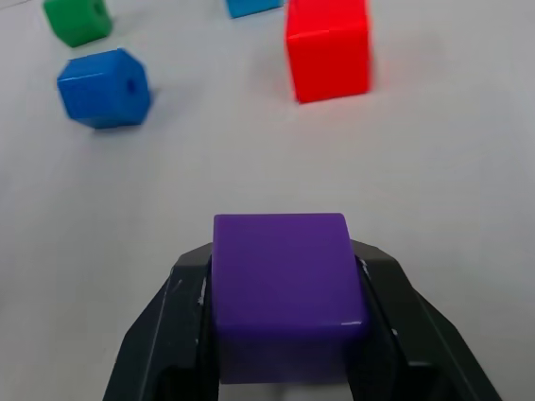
[request] What does the light blue block @ (102, 87) measure across (meters)?
[reply] about 0.038 m
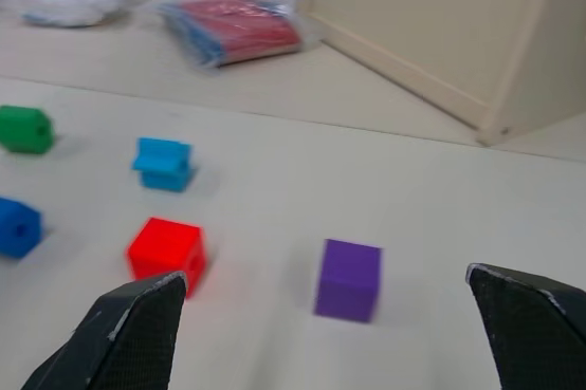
[request] What does the purple cube @ (352, 266) measure across (meters)?
[reply] about 0.026 m
